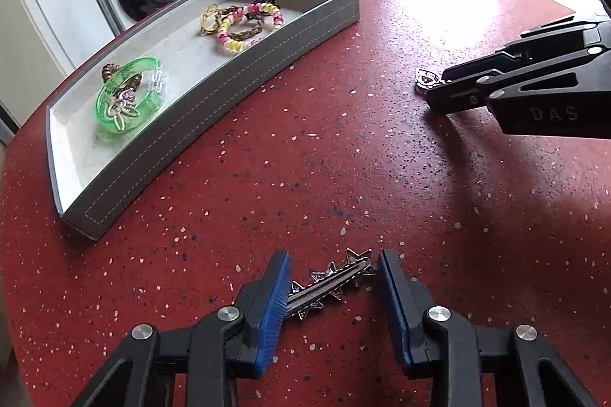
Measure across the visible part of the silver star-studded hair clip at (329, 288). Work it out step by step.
True size ≈ 1.5 cm
Endpoints: (320, 272), (337, 301)
Apparent size = √((337 - 320)² + (301 - 272)²) = 34 px
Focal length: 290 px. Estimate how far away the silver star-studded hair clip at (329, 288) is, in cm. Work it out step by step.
Distance = focal length · true size / apparent size = 290 · 1.5 / 34 = 12.8 cm
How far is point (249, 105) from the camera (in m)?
0.195
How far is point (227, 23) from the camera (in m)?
0.239
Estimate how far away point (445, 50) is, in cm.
21.6
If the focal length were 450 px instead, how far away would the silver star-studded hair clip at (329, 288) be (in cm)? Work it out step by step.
Distance = focal length · true size / apparent size = 450 · 1.5 / 34 = 19.9 cm
